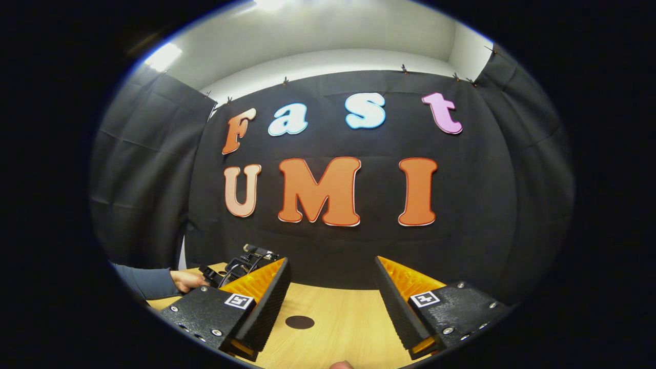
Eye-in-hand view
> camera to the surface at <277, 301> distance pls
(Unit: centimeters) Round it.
9 cm
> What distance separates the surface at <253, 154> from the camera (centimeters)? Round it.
79 cm
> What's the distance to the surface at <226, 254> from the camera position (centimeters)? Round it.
79 cm
